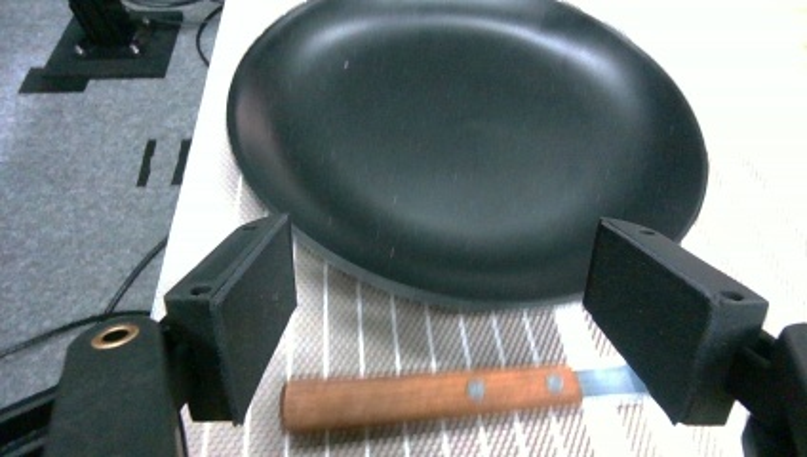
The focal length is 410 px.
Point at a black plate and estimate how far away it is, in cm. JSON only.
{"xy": [450, 126], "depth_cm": 20.5}
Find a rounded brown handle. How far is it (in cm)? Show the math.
Position in the image: (324, 404)
Endpoints: (280, 407), (578, 390)
Span in the image = sqrt((578 - 280)^2 + (407 - 390)^2) = 298 px
Physical span: about 9.7 cm
Depth = focal length * physical span / span in the image = 410 * 9.7 / 298 = 13.3 cm
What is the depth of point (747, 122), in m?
0.233
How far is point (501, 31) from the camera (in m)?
0.246
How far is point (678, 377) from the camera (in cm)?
7.3
